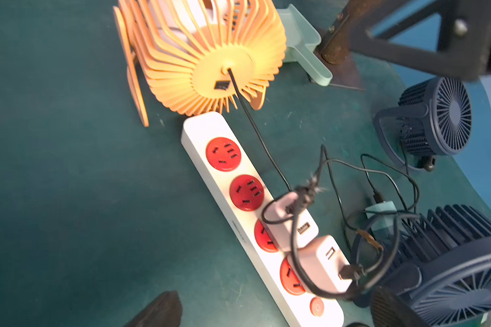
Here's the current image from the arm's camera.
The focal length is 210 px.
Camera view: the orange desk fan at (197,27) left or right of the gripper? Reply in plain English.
Relative to my fingers, the orange desk fan at (197,27) is on my left.

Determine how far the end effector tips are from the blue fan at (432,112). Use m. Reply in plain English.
From the fingertips, the distance to the blue fan at (432,112) comes to 0.342 m.

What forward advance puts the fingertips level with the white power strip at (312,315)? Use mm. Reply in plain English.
Looking down the gripper's axis, the fingertips are behind the white power strip at (312,315) by 51 mm.

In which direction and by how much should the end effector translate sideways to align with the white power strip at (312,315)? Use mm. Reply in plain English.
Centering the tool tip on the white power strip at (312,315) calls for a sideways translation of 32 mm right.

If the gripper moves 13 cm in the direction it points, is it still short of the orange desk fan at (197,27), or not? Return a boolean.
False

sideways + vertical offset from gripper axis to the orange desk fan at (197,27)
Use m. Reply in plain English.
The sideways and vertical offset from the gripper's axis to the orange desk fan at (197,27) is 0.054 m left and 0.100 m up.

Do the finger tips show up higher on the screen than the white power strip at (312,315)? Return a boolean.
True.

